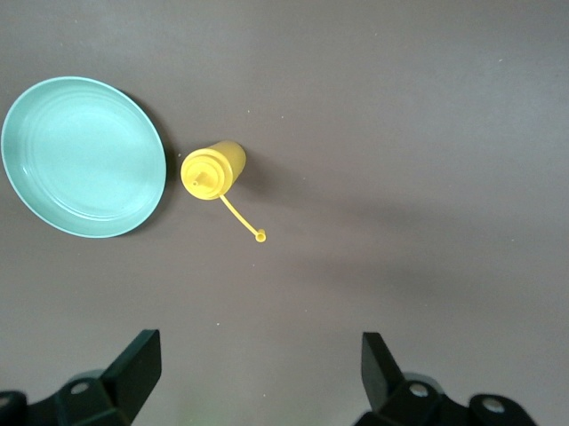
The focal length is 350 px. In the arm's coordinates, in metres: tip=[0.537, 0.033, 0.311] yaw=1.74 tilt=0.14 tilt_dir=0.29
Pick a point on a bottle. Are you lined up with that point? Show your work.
Bottle: at (213, 169)
Going straight down, the gripper lands at: (272, 200)
Offset right in the picture ~ -0.048 m
Offset up in the picture ~ 0.061 m
Picture right, in the arm's axes = (cos(yaw), sin(yaw)) = (cos(1.74), sin(1.74)) = (-0.168, 0.986)
Picture up, in the arm's axes = (-sin(yaw), cos(yaw)) = (-0.986, -0.168)
Move = offset right * picture right + offset up * picture up = -0.048 * (-0.168, 0.986) + 0.061 * (-0.986, -0.168) = (-0.052, -0.058) m
New position = tip + move = (0.537, 0.033) + (-0.052, -0.058) = (0.485, -0.025) m
Distance to move = sqrt((-0.052)**2 + (-0.058)**2) = 0.078 m
Lined up (within 0.02 m)? 0.078 >= 0.02, so no
